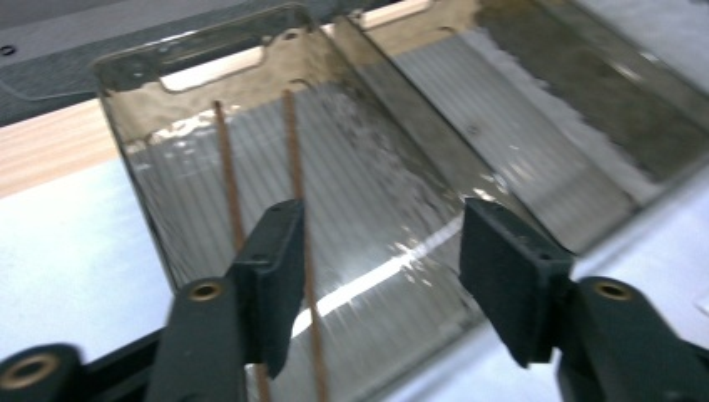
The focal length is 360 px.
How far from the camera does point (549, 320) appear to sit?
0.230 ft

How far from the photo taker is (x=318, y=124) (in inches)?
12.36

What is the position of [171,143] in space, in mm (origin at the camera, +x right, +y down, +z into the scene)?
(-148, -47, 295)

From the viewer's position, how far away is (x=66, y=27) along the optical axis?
4.463 feet

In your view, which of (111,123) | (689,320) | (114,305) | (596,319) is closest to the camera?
(596,319)

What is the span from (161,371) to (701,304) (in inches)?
13.89

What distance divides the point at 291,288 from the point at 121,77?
0.827 ft

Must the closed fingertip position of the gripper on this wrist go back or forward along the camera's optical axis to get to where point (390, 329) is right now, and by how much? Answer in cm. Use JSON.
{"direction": "forward", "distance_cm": 12.2}

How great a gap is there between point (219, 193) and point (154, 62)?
0.103m

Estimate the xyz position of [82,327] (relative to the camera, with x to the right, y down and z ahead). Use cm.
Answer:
(-16.9, 7.9, 22.4)

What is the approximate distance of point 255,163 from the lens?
290 mm

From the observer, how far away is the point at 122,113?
0.257 meters

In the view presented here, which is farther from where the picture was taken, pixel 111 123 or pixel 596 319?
pixel 111 123

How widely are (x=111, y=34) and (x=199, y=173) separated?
1.470 meters

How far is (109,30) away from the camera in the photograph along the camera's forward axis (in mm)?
1369

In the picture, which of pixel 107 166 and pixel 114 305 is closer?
pixel 114 305

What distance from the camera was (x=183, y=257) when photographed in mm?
221

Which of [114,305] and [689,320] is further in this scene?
[689,320]

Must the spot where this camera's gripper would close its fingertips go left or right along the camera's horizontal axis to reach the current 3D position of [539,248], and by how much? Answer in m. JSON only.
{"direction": "right", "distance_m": 0.027}

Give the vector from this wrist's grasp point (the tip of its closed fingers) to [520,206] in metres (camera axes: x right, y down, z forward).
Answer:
(0.084, -0.003, 0.090)

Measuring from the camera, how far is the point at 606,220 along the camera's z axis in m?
0.286

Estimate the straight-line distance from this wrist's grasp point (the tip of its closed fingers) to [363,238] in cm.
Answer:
15.4

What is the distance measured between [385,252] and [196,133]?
18.5cm

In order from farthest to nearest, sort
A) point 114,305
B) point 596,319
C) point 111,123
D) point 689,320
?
point 689,320, point 114,305, point 111,123, point 596,319

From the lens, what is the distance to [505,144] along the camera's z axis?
317 millimetres

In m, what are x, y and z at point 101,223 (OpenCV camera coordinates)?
(-0.182, 0.017, 0.259)

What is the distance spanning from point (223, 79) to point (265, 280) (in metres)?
0.273
